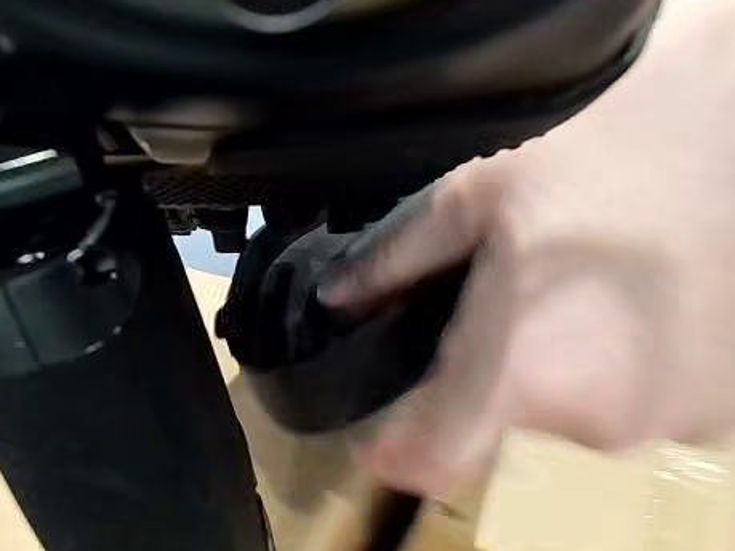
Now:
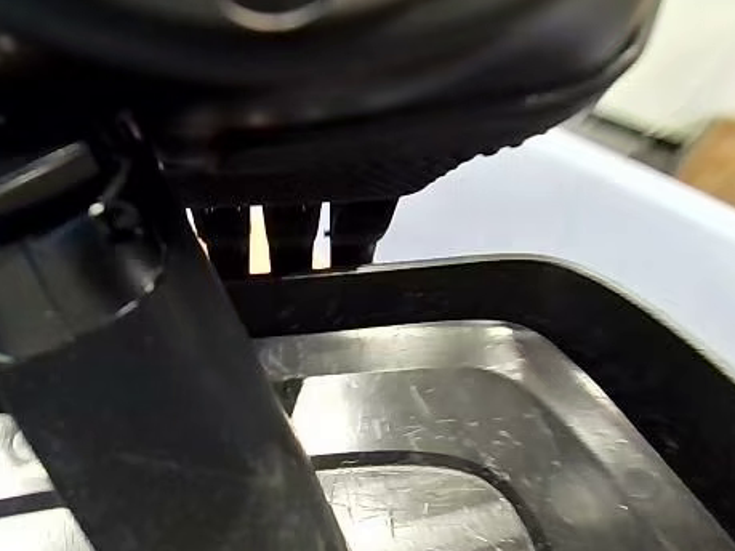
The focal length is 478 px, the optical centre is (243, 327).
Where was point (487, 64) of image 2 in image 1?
on the gripper
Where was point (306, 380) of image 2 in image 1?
hidden
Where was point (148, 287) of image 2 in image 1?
moved
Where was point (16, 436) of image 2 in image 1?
hidden
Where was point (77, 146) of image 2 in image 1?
on the gripper
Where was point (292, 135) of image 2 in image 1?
on the gripper
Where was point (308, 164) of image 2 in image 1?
on the gripper
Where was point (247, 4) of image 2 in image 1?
on the gripper
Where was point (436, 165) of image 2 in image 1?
on the gripper
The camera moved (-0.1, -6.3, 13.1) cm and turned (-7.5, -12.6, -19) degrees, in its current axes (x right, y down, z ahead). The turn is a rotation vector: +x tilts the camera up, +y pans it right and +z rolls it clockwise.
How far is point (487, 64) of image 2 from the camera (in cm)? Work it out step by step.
Same point in image 1: it moves with the camera, so can't triangulate
Depth by eye ≈ 4.8 cm
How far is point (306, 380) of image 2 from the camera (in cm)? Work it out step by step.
Same point in image 1: hidden, so can't triangulate
Depth by eye ≈ 13.9 cm
